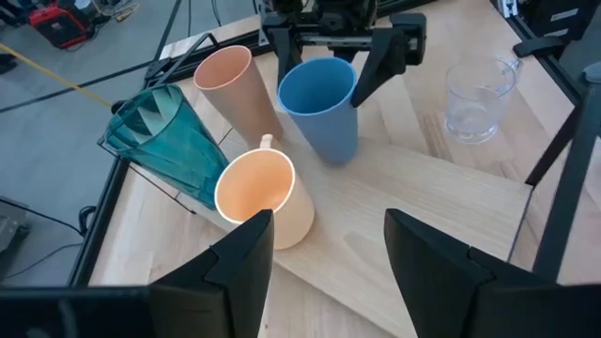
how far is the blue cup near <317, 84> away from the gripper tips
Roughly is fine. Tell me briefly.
Approximately 10 inches.
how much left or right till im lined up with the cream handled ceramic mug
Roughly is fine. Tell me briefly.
2 inches left, roughly.
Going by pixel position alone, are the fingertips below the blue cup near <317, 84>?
Yes.
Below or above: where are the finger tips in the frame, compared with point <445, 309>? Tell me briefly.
In the frame, the finger tips are above point <445, 309>.
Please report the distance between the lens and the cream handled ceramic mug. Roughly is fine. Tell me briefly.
About 13 inches from the camera.
